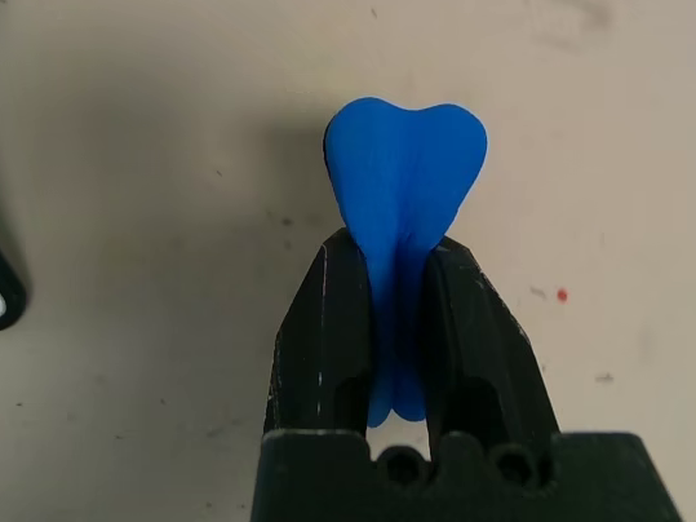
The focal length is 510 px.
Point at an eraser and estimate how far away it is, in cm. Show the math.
Pixel: (406, 181)
Edge pixels: (406, 109), (406, 417)
Size in the image = 417 - 109 = 308 px
Actual size ≈ 6.8 cm
Distance from the camera = focal length · actual size / size in the image = 510 · 6.8 / 308 = 11.3 cm
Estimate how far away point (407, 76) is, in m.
0.154
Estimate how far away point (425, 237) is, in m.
0.107
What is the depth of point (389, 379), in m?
0.112
